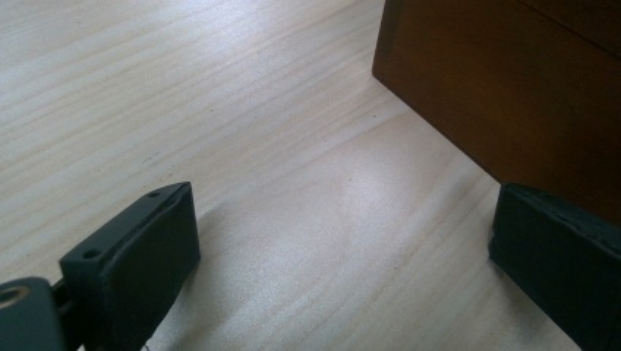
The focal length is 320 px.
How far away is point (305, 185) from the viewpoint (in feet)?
0.378

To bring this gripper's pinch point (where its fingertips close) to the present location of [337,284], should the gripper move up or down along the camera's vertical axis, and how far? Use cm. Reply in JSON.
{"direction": "down", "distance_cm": 2.7}

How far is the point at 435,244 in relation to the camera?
0.106 metres

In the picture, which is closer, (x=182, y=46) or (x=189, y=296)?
(x=189, y=296)

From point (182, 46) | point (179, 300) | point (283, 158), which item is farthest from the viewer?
point (182, 46)

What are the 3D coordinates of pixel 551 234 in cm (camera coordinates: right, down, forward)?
(5.4, 1.3, 7.0)

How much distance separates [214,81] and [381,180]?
0.269 ft

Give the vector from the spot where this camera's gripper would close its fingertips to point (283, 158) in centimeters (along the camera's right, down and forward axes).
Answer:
(-2.0, -1.4, 0.6)

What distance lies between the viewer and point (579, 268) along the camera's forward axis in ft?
0.211

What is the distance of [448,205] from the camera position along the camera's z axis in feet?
0.370

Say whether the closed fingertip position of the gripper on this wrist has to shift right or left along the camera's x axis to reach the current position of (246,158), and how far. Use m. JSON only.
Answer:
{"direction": "left", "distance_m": 0.034}

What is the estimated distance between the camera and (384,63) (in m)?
0.131

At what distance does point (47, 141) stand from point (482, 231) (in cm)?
16.5

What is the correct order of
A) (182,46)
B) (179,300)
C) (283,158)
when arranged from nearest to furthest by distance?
(179,300) < (283,158) < (182,46)

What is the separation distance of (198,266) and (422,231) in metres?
0.075

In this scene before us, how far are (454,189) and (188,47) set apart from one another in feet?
0.424

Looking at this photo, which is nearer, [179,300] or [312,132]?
[179,300]

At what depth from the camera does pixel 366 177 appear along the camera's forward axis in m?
0.117

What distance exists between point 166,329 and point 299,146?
2.88 inches

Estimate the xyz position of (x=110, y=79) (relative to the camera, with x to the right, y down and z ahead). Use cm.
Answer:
(-8.7, -4.2, 13.6)

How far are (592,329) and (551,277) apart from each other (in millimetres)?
11

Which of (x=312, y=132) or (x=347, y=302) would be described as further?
(x=312, y=132)

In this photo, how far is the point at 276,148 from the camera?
0.122 m

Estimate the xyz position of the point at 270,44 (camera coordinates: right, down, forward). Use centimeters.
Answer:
(-1.9, -6.1, 14.6)

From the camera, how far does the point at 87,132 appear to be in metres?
0.124

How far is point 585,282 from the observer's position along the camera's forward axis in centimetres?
6.3

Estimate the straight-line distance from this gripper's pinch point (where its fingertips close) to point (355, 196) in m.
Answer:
0.006
